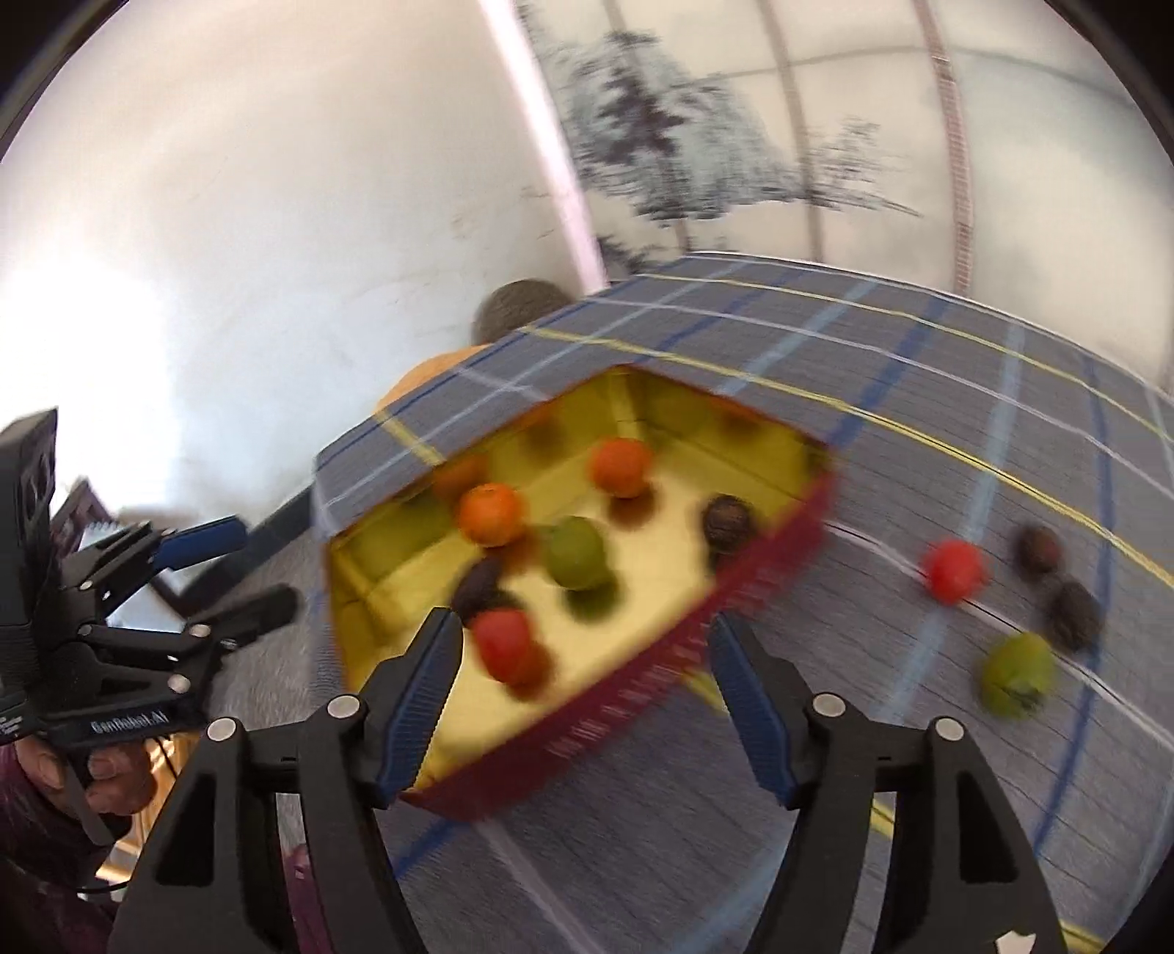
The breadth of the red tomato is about 2.5 cm.
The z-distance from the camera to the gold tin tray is 17.8 cm.
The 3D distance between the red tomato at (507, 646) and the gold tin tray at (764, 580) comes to 11.3 cm.
